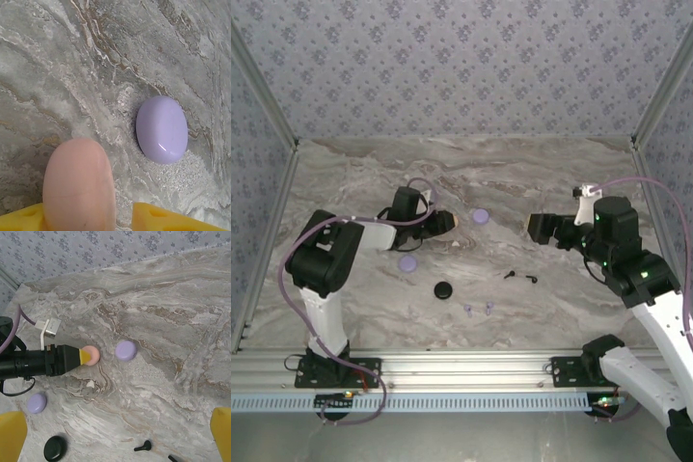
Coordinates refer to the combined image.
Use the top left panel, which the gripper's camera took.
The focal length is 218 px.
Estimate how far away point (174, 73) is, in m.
0.21
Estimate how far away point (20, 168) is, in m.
0.10
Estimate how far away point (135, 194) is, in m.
0.15
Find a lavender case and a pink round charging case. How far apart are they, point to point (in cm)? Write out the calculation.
Lavender case: pixel (162, 129), depth ≈ 14.3 cm
Pink round charging case: pixel (80, 199), depth ≈ 7.2 cm
Difference across the image ≈ 5.6 cm
Depth difference = 14.3 - 7.2 = 7.1 cm
Total distance = √(difference across the image² + depth difference²) = √(5.6² + 7.1²) = 9.0 cm
